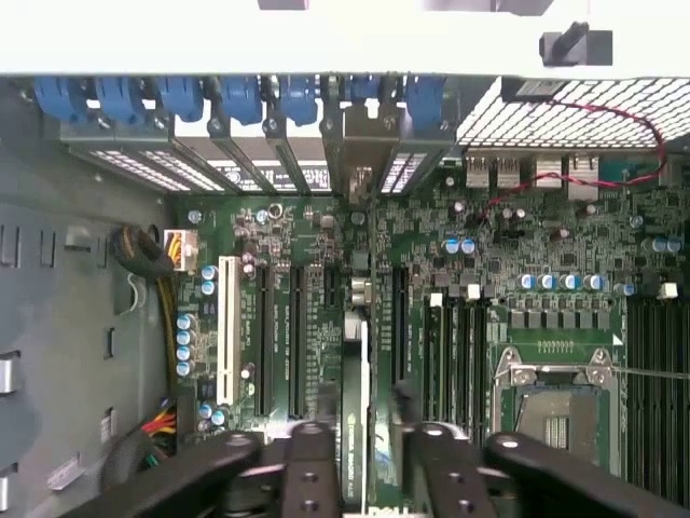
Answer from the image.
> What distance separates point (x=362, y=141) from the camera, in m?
Approximately 0.155 meters
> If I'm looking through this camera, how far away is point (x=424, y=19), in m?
Approximately 0.110 meters
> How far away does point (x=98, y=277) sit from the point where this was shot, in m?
Approximately 0.191 meters
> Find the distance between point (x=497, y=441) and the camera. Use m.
Approximately 0.099 meters
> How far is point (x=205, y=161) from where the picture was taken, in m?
Approximately 0.186 meters
